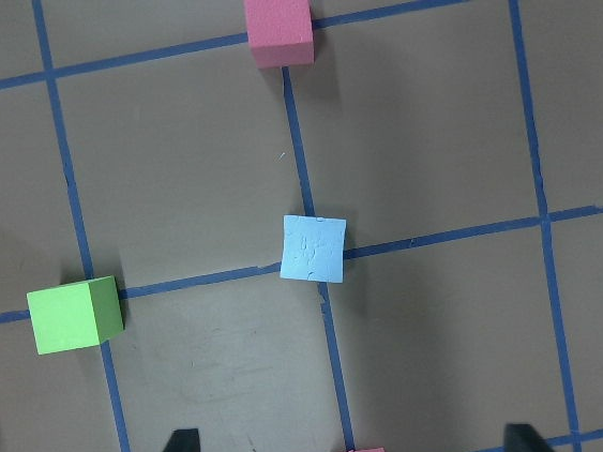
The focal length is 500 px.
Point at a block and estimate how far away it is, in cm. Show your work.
Position in the image: (77, 315)
Opposite edges: (70, 284), (82, 347)
Apparent span = √((82 − 70)² + (347 − 284)²) = 64 px
True span ≈ 6.1 cm
Distance from the camera = focal length × true span ÷ apparent span = 500 × 6.1 ÷ 64 = 47.7 cm
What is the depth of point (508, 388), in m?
0.531
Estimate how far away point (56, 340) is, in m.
0.472
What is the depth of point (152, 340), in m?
0.533
